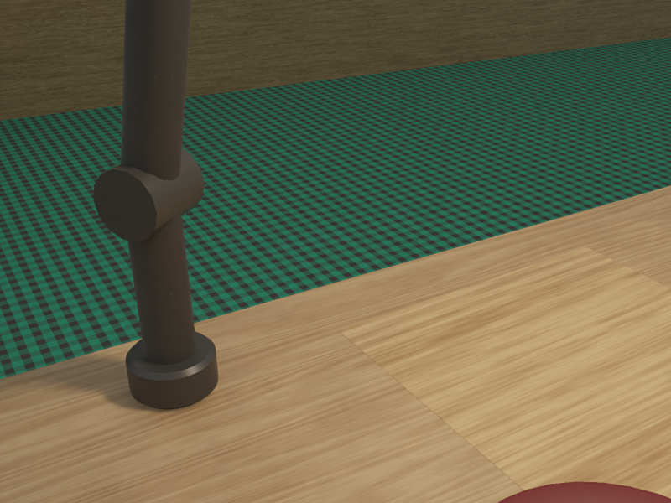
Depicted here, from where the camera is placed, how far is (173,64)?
0.552 metres

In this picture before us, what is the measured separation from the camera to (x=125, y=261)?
228.4 cm

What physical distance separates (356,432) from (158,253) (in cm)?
20.2

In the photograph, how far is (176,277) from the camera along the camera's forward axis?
0.635 m

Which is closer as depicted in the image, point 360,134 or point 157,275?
point 157,275

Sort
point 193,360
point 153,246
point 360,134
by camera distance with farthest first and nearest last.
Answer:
point 360,134, point 193,360, point 153,246

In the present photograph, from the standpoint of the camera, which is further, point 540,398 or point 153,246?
point 540,398

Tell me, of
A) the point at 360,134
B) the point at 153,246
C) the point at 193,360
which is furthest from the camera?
the point at 360,134

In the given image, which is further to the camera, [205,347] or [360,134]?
[360,134]

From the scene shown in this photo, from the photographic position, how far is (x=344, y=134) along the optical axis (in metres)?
3.206

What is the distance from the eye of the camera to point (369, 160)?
294.7 cm

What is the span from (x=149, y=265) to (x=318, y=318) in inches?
8.37

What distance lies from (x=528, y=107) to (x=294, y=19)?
1114 millimetres

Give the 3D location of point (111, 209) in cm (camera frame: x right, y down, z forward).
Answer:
(-16.1, -3.0, 60.1)

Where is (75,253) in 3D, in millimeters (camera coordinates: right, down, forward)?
(-724, 6, 2331)

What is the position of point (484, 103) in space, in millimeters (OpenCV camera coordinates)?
(630, -626, 3534)

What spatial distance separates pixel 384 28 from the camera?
12.875ft

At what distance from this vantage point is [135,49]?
0.545m

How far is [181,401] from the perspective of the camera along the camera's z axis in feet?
2.175

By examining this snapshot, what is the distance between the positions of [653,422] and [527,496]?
0.149 m

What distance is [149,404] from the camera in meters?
0.665

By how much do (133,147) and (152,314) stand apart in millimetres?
137

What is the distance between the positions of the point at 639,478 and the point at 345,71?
3.504 meters
